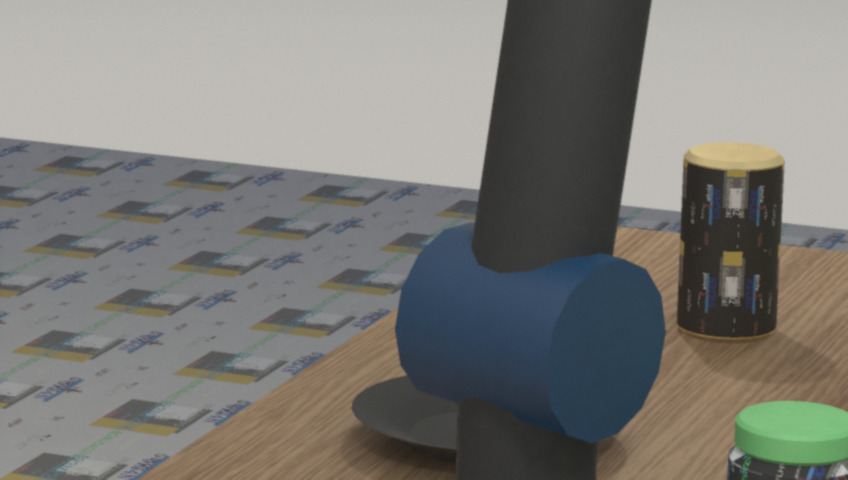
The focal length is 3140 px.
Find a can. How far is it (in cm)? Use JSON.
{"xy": [730, 242], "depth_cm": 203.8}
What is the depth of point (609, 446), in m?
1.843
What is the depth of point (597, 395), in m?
1.497
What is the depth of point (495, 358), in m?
1.485
